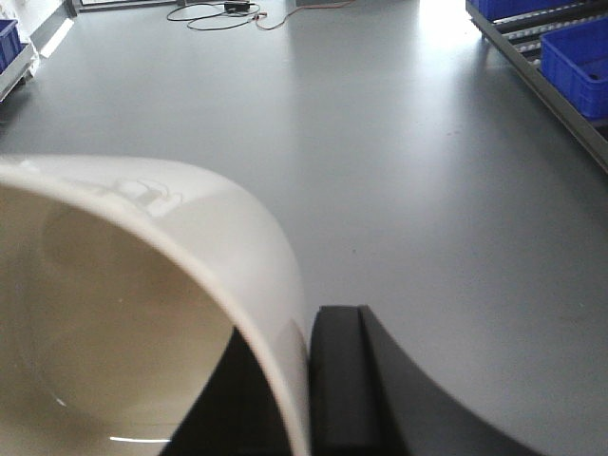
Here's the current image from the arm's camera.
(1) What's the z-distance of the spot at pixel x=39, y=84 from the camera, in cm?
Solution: Maybe 264.5 centimetres.
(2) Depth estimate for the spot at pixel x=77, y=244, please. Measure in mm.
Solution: I'd say 156 millimetres.
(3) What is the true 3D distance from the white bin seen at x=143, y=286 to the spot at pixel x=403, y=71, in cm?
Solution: Close to 239.3 centimetres.
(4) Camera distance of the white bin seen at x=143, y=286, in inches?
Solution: It's 6.6 inches away.
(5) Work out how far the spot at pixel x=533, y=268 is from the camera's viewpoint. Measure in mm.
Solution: Looks like 1360 millimetres.
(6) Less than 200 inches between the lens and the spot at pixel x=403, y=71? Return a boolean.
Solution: true
